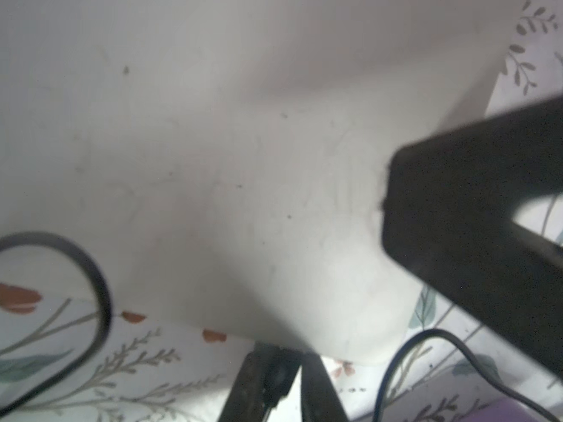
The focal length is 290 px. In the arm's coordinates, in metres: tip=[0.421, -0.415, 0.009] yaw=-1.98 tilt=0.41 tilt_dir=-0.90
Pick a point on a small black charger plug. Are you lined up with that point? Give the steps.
Small black charger plug: at (276, 374)
Spot straight below the gripper: (289, 366)
Error right in the picture ≈ -0.006 m
Error up in the picture ≈ 0.003 m
Picture right, in the arm's axes = (cos(yaw), sin(yaw)) = (cos(-1.98), sin(-1.98)) = (-0.398, -0.917)
Picture up, in the arm's axes = (-sin(yaw), cos(yaw)) = (0.917, -0.398)
Move = error right × picture right + error up × picture up = -0.006 × (-0.398, -0.917) + 0.003 × (0.917, -0.398) = (0.005, 0.004) m
Goal = tip + move = (0.421, -0.415) + (0.005, 0.004) = (0.426, -0.411) m
Length of the move = √(0.005² + 0.004²) = 0.006 m
Lined up (within 0.02 m)? 0.006 < 0.02, so yes
